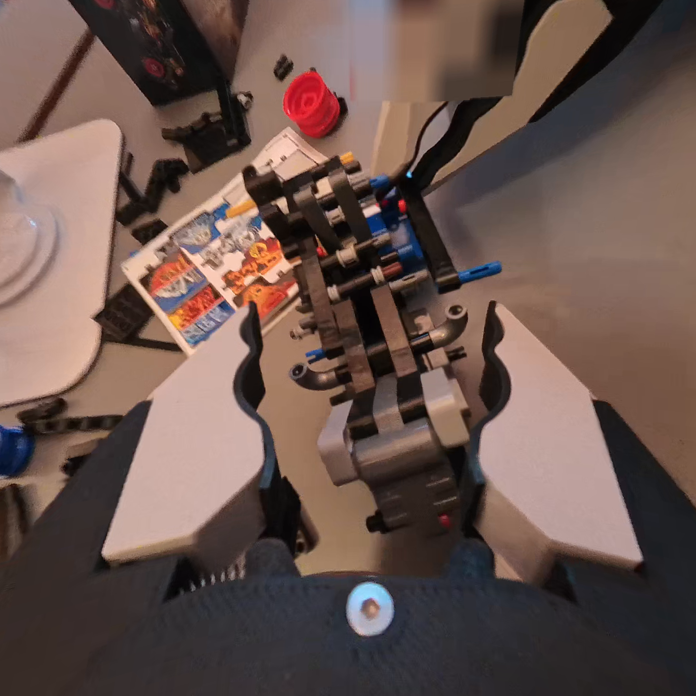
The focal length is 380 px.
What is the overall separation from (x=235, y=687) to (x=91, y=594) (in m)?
0.027

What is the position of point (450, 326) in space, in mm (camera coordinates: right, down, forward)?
(38, -8, 136)

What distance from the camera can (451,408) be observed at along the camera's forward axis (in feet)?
0.333

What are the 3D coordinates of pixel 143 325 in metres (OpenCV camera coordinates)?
(-0.125, -0.014, 0.247)

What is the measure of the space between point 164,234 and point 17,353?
0.123 meters

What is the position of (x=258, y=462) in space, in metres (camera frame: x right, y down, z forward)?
(-0.017, 0.022, 0.075)

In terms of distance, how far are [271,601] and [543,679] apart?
34mm

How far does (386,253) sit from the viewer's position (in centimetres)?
15.3

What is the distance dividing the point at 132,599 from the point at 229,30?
370mm

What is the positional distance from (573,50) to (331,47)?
0.205m

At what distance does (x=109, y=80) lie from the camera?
343mm

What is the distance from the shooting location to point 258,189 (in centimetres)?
15.0

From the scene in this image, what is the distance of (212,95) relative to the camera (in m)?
0.300

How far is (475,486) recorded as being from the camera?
6.9cm

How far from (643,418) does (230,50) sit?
364 mm

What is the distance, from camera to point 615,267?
6.91 inches

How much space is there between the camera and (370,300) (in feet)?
0.516

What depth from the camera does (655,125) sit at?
19.1 centimetres
